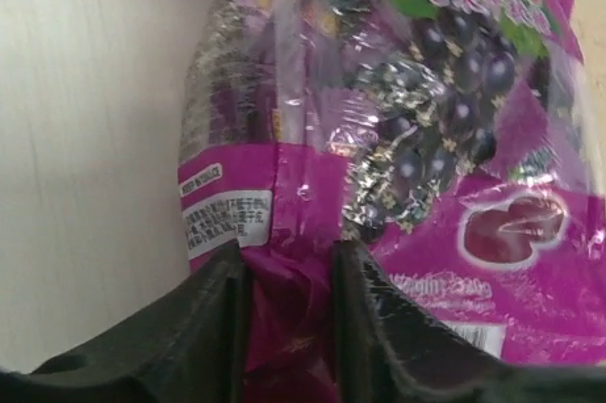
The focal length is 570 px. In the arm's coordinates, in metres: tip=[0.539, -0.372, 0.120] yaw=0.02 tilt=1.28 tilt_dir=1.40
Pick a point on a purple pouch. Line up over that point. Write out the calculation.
Purple pouch: at (391, 127)
Going straight down, the gripper lands at: (294, 252)
Offset right in the image ≈ 0.018 m
Offset up in the image ≈ 0.032 m
Image right, in the arm's axes = (cos(yaw), sin(yaw)) = (cos(0.02), sin(0.02)) = (1.000, 0.020)
Image up, in the arm's axes = (-sin(yaw), cos(yaw)) = (-0.020, 1.000)
Move = offset right × image right + offset up × image up = 0.018 × (1.000, 0.020) + 0.032 × (-0.020, 1.000) = (0.017, 0.032) m
New position = tip + move = (0.539, -0.372) + (0.017, 0.032) = (0.556, -0.340) m
Length of the move = √(0.017² + 0.032²) = 0.036 m
Lined up to begin with (within 0.02 m)? 0.036 ≥ 0.02, so no
